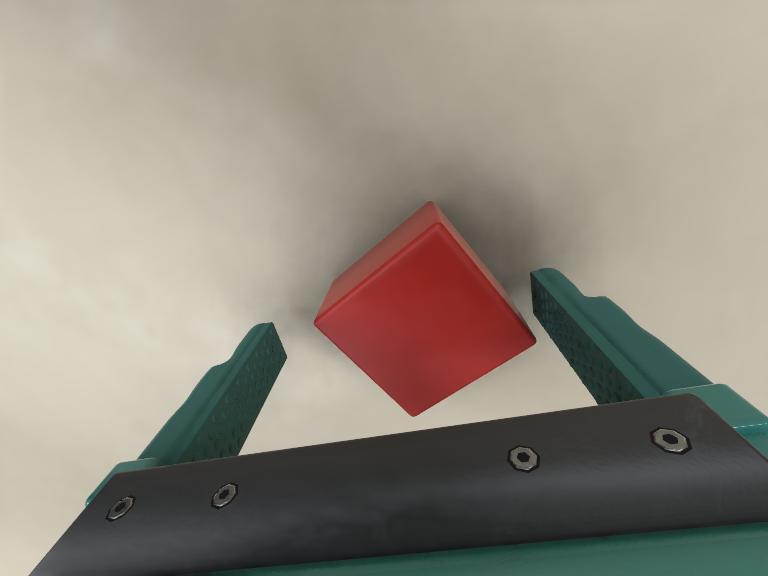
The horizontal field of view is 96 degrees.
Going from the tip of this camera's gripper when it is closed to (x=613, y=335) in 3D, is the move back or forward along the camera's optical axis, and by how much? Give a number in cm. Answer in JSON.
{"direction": "back", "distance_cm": 6.0}

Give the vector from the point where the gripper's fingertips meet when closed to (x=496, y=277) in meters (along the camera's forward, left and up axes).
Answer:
(0.008, -0.045, 0.018)

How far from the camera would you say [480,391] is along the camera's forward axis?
0.19 meters

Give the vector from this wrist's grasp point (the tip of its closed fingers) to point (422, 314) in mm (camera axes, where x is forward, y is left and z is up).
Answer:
(-27, -7, 3)

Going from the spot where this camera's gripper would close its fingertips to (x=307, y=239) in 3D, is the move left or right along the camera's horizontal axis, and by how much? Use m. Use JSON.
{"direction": "left", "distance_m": 0.041}

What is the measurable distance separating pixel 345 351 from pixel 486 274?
0.198 feet

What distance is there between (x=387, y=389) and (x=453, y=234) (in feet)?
0.22

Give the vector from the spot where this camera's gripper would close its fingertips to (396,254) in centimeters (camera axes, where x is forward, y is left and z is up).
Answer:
(-3.4, 0.3, 2.4)

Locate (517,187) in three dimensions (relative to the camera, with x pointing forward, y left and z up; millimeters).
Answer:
(144, -55, 41)

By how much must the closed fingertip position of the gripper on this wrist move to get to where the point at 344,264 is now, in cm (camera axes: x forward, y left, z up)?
(1.0, 2.5, 2.4)

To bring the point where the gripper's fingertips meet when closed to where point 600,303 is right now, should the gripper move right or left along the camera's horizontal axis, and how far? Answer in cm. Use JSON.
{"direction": "right", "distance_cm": 6.0}

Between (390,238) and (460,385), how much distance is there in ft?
0.21

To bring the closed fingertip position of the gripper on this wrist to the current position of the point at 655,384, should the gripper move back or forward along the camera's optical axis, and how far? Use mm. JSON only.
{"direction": "back", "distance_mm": 77}

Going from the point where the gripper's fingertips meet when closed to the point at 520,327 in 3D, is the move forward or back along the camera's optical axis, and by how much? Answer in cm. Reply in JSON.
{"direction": "back", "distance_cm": 2.7}

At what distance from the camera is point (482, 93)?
0.13 metres

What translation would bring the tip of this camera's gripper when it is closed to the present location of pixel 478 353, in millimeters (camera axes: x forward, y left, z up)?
(-21, -29, -12)

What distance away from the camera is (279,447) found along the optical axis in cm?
21.4

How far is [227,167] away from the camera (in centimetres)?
14.7

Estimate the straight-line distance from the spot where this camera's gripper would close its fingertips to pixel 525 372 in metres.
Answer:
0.08

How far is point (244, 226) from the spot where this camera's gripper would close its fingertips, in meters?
0.08
